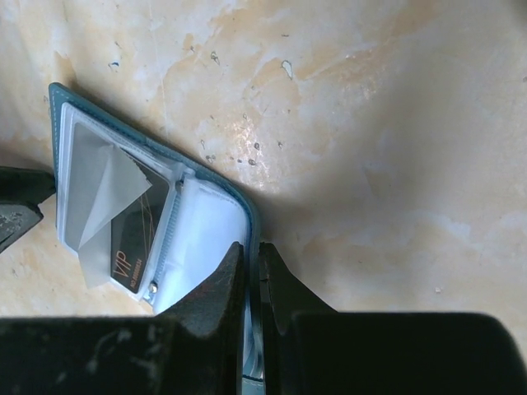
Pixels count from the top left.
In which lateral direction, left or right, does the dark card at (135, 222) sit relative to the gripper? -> left
